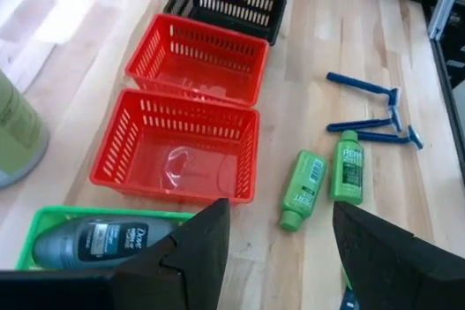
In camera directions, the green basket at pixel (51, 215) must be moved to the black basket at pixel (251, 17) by 16 cm right, 28 cm up and 22 cm forward.
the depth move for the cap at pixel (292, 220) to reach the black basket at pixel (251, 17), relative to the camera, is farther
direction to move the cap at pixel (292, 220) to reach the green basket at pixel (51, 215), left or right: left
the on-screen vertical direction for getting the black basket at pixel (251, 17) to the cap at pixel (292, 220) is down
